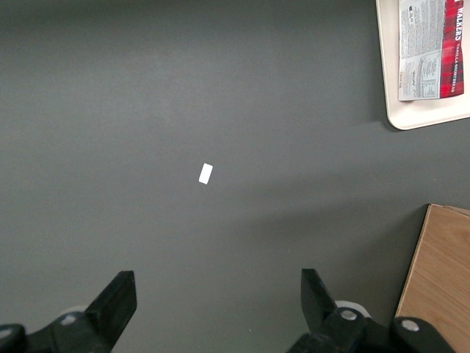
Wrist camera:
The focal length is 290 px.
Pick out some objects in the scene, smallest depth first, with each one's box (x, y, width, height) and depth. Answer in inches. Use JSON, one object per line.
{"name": "beige tray", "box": [376, 0, 94, 130], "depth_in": 20.8}
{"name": "white paper piece", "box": [199, 163, 14, 22], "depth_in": 21.7}

